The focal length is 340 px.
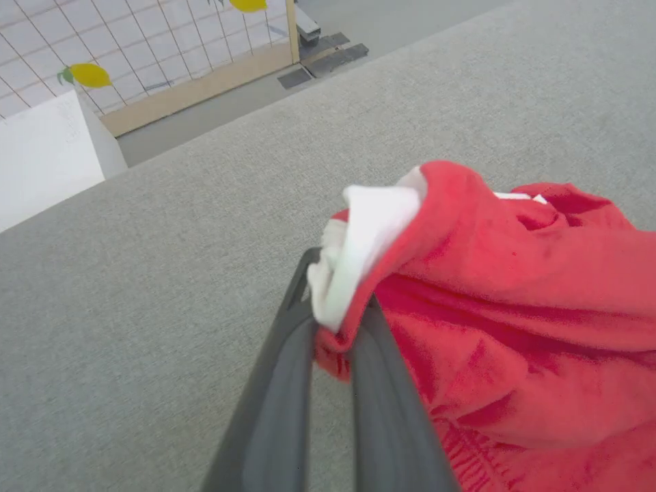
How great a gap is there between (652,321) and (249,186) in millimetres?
250

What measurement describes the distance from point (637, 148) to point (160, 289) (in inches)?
15.43

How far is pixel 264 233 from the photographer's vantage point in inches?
9.45

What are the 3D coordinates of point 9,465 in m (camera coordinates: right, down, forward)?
(-0.184, 0.128, 0.180)

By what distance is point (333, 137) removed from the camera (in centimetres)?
28.1

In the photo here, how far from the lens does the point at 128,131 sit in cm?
73.2

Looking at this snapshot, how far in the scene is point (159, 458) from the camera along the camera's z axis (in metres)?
0.183

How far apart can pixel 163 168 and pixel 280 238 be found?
12.5cm

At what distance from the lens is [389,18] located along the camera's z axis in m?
0.896

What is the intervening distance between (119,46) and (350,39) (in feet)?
1.821

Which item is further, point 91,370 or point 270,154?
point 270,154

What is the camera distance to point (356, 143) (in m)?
0.276

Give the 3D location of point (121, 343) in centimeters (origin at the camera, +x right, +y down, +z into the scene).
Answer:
(-13.2, 6.2, 20.8)

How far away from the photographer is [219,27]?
0.650m

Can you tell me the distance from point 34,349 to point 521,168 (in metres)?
0.371

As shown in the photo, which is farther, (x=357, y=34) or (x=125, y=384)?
(x=357, y=34)

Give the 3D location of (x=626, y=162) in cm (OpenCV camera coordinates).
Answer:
(24.1, -6.7, 26.7)

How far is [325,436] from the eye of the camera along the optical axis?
0.187m

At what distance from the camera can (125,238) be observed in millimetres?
242

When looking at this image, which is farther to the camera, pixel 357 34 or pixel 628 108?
pixel 357 34

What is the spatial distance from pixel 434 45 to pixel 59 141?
2.027ft

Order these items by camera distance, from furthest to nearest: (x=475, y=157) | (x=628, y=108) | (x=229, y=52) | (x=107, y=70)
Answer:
(x=229, y=52), (x=107, y=70), (x=628, y=108), (x=475, y=157)

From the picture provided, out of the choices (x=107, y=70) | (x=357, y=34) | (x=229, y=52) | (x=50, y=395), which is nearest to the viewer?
(x=50, y=395)
